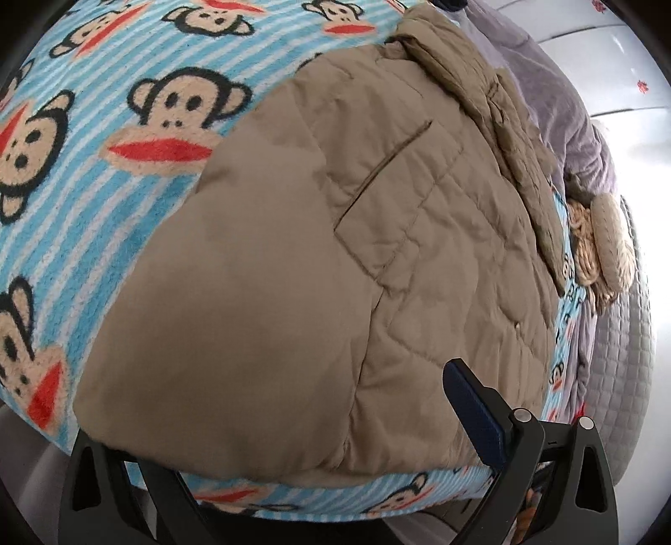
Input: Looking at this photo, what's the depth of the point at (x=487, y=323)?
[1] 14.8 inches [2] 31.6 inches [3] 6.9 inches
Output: 3
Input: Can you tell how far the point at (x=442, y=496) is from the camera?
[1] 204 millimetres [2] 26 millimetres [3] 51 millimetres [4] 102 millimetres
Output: 1
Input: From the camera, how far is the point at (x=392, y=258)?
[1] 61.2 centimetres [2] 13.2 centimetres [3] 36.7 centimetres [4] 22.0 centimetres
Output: 2
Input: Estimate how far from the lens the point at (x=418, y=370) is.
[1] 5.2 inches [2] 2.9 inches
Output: 1
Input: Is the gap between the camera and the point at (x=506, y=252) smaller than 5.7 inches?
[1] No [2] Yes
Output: 1
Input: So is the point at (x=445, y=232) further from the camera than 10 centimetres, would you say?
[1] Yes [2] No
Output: 1
